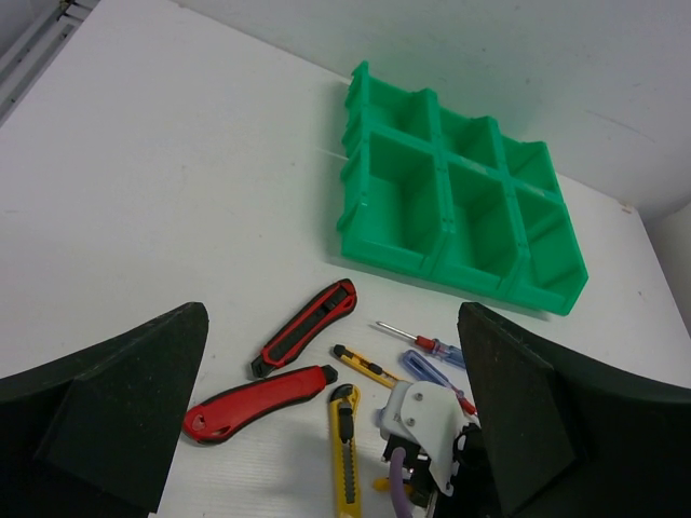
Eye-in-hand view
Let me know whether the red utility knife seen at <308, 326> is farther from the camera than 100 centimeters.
no
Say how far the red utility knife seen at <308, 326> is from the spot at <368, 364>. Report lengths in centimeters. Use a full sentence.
As the crow flies, the red utility knife seen at <308, 326> to the spot at <368, 364> is 8.1 centimeters.
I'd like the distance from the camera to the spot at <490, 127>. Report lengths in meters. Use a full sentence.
From the viewpoint of this photo, the spot at <490, 127> is 0.701 meters away.
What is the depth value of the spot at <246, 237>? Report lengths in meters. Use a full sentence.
Seen from the camera, the spot at <246, 237> lies at a depth of 0.482 meters.
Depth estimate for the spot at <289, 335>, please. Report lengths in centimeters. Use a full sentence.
The distance from the camera to the spot at <289, 335> is 42.7 centimeters.
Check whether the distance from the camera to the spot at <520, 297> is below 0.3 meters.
no
